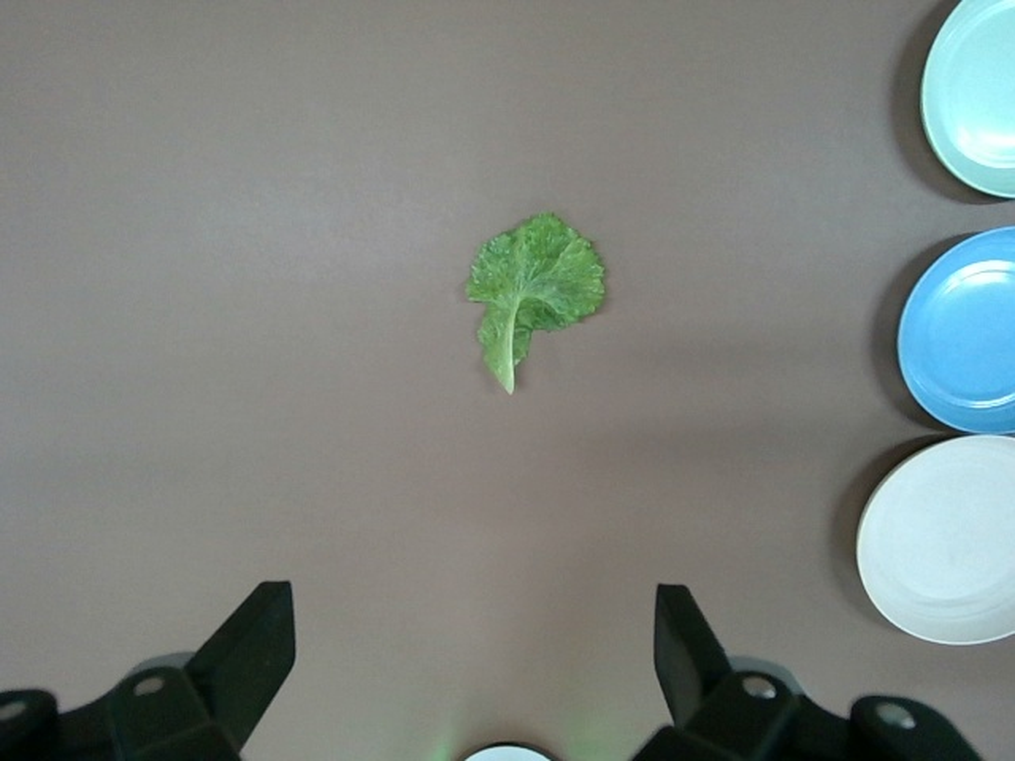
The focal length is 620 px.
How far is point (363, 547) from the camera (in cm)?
66.7
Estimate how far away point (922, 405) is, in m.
0.590
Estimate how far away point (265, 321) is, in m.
0.623
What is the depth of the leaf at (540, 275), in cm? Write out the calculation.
True size ≈ 14.1 cm
Endpoints: (478, 337), (581, 236)
Apparent size = √((581 − 478)² + (337 − 236)²) = 144 px
Depth = focal length × true size / apparent size = 620 × 14.1 / 144 = 60.7 cm
